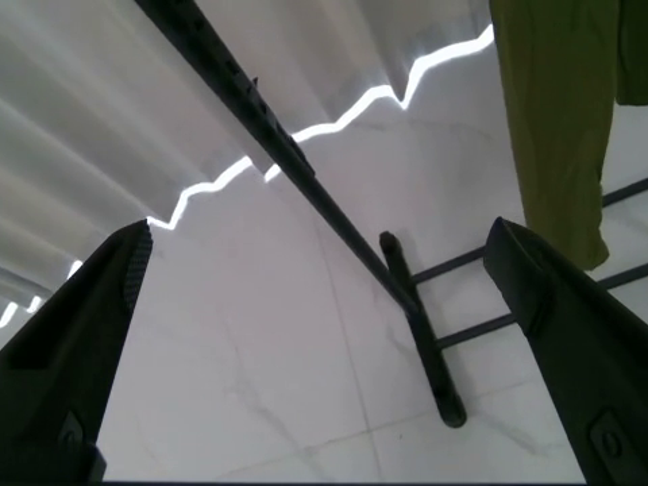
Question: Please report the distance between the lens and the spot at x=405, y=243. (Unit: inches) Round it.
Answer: 38 in

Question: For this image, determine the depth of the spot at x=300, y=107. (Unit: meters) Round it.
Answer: 1.22 m

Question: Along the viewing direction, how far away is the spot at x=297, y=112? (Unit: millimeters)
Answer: 1236 mm

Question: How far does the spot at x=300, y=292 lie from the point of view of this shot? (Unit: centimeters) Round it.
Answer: 103 cm

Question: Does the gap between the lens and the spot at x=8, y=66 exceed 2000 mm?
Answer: no

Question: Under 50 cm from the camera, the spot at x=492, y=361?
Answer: no

